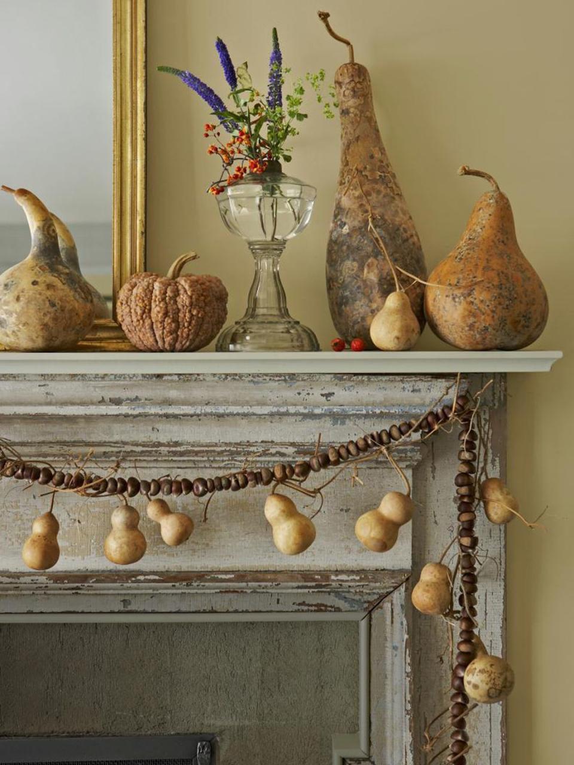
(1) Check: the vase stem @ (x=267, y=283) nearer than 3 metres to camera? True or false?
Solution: True.
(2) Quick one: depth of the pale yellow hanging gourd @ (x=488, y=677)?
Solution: Around 1.48 metres.
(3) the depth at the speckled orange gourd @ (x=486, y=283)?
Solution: Around 1.48 metres.
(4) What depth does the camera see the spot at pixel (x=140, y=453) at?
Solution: Around 1.59 metres.
